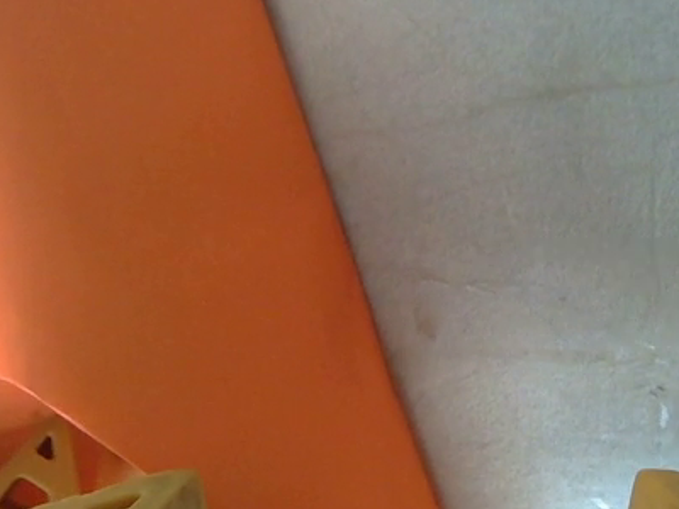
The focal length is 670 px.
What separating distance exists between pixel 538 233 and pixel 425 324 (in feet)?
0.108

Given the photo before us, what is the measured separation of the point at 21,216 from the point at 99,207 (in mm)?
11

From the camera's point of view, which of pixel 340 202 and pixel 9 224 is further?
pixel 340 202

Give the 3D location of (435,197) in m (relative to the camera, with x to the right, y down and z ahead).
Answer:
(0.018, -0.011, 0.127)

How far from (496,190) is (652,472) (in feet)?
0.176

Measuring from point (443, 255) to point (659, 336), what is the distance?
4.3cm

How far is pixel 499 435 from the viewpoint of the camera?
12.5cm

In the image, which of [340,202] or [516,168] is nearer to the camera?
[516,168]

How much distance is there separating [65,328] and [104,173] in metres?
0.026

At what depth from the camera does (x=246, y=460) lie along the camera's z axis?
0.368 feet

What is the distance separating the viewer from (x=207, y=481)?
4.20 inches

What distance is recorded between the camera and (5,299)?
0.321ft

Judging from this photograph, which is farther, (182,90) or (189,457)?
(182,90)

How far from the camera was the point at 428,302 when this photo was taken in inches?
5.21

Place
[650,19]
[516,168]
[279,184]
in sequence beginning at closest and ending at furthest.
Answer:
[650,19] < [516,168] < [279,184]

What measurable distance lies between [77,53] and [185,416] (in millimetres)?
62

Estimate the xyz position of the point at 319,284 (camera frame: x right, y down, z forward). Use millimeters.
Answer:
(-4, 6, 134)

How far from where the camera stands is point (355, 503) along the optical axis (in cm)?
12.4

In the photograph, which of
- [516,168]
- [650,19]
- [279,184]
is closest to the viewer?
[650,19]

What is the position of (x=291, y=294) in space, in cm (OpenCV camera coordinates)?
(-0.9, 0.8, 12.8)

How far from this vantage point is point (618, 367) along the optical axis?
0.345 feet

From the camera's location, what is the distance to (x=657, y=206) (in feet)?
0.317

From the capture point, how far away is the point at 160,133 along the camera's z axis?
4.74 inches
